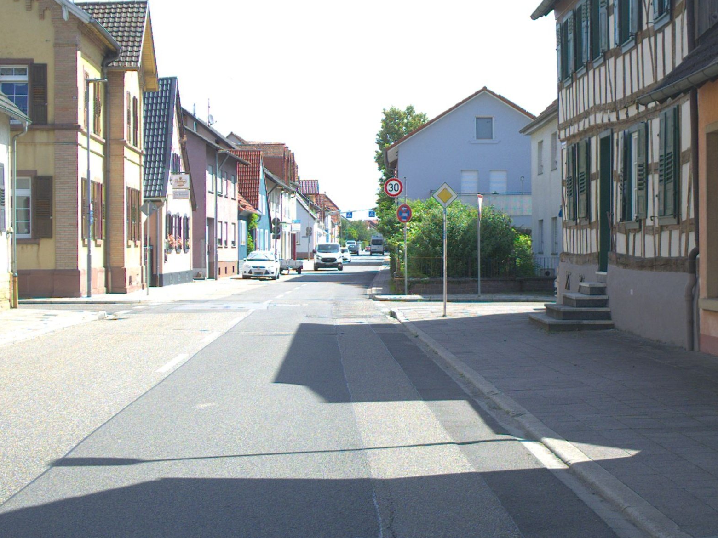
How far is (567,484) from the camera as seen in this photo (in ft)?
33.4

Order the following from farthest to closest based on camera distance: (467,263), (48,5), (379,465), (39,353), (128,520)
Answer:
(467,263) → (48,5) → (39,353) → (379,465) → (128,520)

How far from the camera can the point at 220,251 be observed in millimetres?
78132

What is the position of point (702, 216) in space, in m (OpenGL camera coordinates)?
(4.53, 0.69, -20.79)

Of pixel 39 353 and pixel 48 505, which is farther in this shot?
pixel 39 353

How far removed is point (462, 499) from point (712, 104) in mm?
11621

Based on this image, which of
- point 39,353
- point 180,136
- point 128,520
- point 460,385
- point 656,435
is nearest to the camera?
point 128,520

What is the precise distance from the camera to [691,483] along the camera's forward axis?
391 inches

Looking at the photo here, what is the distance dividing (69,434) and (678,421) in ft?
16.4

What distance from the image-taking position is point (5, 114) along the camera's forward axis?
34.1m

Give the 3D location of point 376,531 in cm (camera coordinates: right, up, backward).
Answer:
(9, -140, -847)

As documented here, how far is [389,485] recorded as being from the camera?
10.1 m

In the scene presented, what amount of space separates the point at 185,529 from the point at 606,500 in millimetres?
2645

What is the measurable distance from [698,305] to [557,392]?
4.67 metres

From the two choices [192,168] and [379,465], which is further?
[192,168]

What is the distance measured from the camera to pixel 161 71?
58475 mm

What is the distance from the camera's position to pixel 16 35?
4622cm

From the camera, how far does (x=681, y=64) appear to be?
21831 millimetres

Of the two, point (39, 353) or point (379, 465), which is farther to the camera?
point (39, 353)

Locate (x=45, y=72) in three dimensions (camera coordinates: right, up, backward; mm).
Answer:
(-9210, 5749, -46216)

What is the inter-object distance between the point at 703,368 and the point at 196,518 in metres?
10.3

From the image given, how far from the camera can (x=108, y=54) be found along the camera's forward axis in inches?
1978

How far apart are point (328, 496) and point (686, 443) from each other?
353cm
